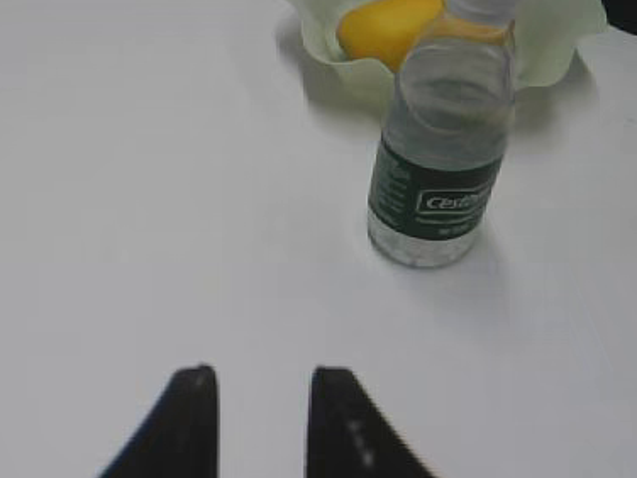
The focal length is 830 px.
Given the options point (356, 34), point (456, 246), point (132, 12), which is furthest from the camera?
point (132, 12)

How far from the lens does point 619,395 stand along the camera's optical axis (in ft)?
1.38

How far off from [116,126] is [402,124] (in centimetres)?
20.3

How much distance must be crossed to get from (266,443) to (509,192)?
21.9cm

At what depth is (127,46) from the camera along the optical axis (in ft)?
1.85

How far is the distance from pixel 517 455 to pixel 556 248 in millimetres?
133

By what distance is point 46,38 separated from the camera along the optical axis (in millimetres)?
563

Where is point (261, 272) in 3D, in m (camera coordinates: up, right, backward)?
(-0.018, -0.030, -0.446)

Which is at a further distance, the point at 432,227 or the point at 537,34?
the point at 537,34

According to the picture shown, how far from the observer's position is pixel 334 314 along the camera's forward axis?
43.3cm

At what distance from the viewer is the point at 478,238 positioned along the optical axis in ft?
1.57

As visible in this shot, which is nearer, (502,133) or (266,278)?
(502,133)

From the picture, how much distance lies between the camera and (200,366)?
397 millimetres

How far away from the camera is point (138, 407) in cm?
38.5

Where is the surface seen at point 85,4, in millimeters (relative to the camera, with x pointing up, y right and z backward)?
(171, -170, -592)

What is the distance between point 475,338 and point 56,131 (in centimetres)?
27.5

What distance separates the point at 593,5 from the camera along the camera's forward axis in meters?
0.55

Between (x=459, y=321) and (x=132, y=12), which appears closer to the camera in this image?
(x=459, y=321)

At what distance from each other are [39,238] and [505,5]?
10.50 inches

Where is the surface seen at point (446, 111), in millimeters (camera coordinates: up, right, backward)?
(58, 57, -379)

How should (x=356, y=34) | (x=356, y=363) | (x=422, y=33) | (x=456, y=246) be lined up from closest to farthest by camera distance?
(x=422, y=33) → (x=356, y=363) → (x=456, y=246) → (x=356, y=34)

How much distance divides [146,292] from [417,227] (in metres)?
0.14

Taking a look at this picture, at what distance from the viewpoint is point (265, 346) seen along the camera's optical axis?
41.5 centimetres
